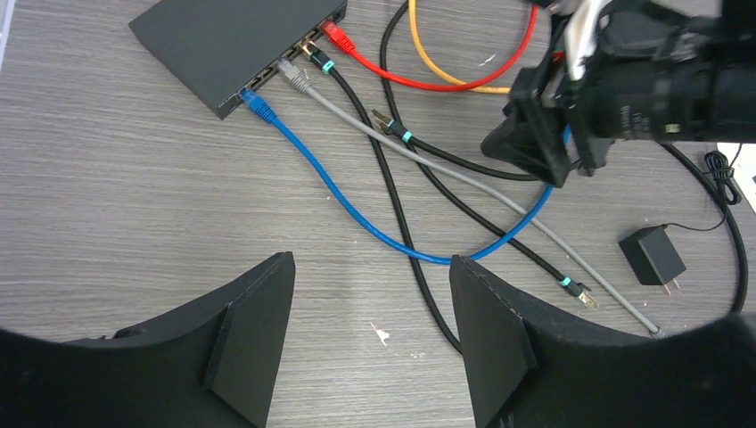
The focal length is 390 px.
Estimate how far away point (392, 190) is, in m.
0.349
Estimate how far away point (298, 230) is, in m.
0.332
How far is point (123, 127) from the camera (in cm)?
32.0
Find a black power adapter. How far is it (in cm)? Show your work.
Location: (657, 265)
Edge pixels: (639, 230), (668, 283)
Apparent size = √((668 - 639)² + (283 - 230)²) = 60 px
Real size ≈ 5.5 cm
Distance = focal length × real size / apparent size = 390 × 5.5 / 60 = 35.8 cm
